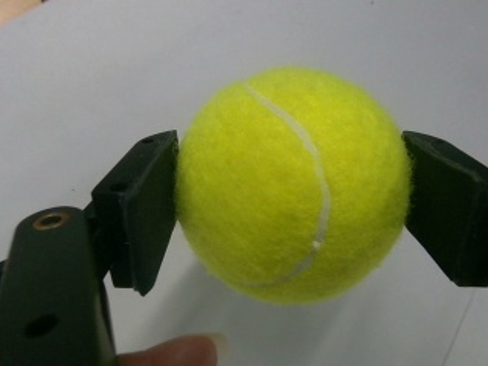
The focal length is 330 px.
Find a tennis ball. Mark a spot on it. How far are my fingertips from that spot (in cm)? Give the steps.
Where the fingertips would meet: at (281, 168), depth ≈ 10.8 cm
Tennis ball: at (292, 188), depth ≈ 6.1 cm
Forward = object depth - fingertip depth = 6.1 - 10.8 = -4.7 cm
Right of the fingertips ≈ 0.0 cm
Down from the fingertips ≈ 0.6 cm
Total distance = √(forward² + right² + down²) = √((-4.7)² + 0.0² + 0.6²) = 4.7 cm
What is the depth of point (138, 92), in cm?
18.8
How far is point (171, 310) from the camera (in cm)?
14.5
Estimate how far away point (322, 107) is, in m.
0.065
